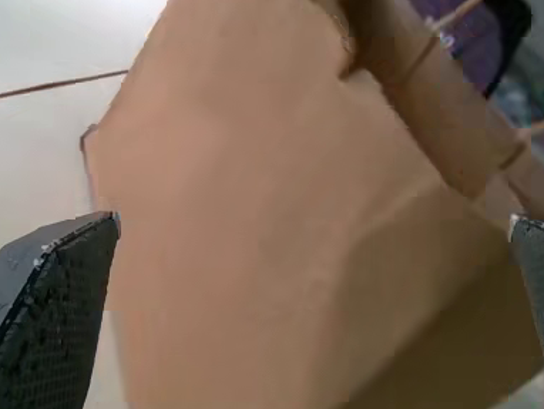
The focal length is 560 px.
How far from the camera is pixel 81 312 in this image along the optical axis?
8.2cm

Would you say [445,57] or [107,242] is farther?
[445,57]

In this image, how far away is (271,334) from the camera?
163 mm

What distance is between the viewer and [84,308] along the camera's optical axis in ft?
0.276

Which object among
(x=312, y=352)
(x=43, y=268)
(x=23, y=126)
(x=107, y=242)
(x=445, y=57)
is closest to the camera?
(x=43, y=268)

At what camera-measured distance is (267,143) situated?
0.597 feet

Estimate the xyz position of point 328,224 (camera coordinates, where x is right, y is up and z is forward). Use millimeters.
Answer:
(15, -5, 154)

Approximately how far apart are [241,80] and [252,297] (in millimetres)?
78

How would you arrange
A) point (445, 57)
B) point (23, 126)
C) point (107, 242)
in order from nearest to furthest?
point (107, 242) → point (445, 57) → point (23, 126)

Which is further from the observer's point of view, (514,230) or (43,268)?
(514,230)

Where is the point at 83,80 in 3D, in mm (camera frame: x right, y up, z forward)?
(-117, 77, 346)

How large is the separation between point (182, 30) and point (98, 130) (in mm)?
79

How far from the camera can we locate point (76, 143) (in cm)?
29.7

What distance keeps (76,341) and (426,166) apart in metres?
0.089

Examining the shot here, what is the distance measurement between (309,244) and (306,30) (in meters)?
0.069

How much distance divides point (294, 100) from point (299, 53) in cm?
1.6

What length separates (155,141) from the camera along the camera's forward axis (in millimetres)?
241

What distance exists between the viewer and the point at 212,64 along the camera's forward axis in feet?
0.714

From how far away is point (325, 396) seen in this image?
149 millimetres

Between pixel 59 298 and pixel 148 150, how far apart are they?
175mm

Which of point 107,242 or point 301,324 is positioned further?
point 301,324

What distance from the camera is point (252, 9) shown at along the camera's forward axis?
0.204 m

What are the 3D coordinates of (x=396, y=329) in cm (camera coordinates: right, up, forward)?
(3.0, -3.0, 13.8)
